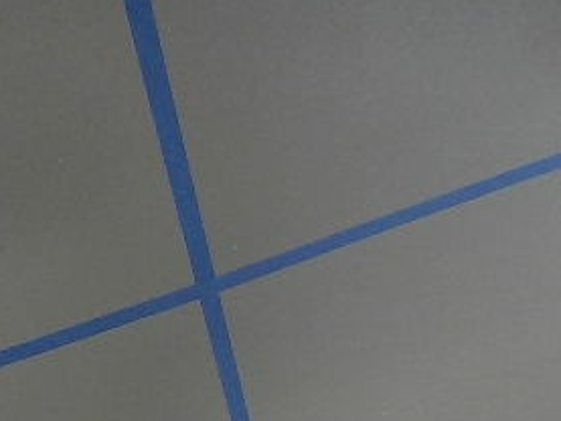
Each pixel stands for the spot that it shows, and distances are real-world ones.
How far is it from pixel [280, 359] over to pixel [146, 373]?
approx. 3 inches
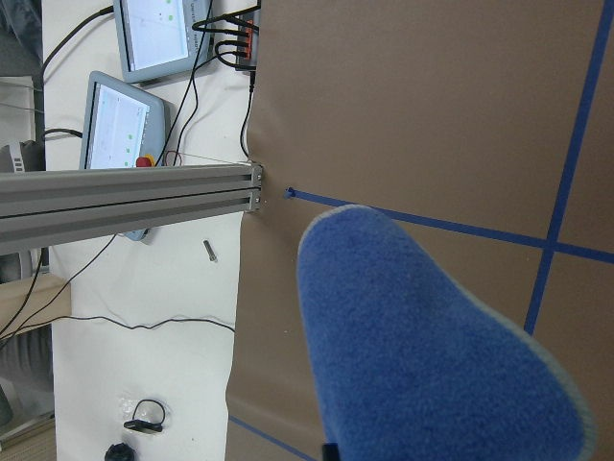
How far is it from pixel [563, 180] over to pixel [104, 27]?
approx. 35 inches
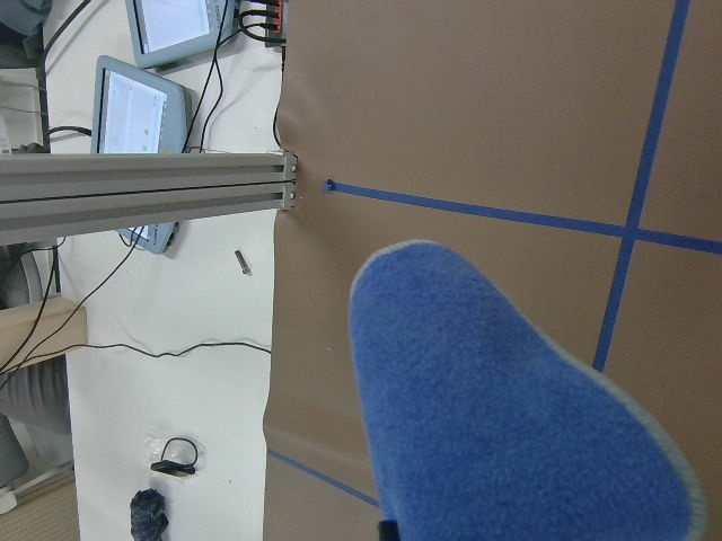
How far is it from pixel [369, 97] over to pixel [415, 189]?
approx. 4 inches
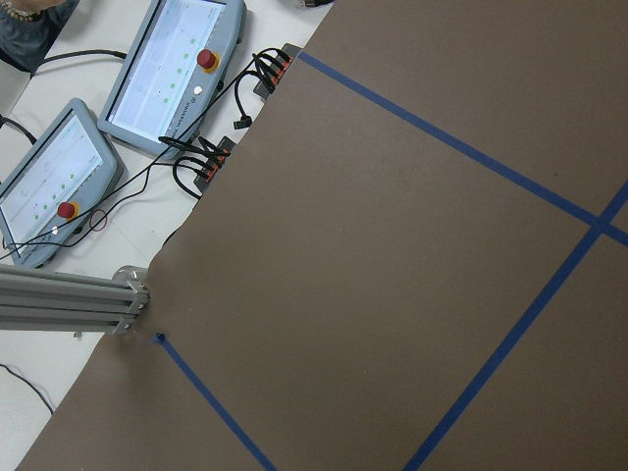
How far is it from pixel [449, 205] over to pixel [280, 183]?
approx. 8 inches
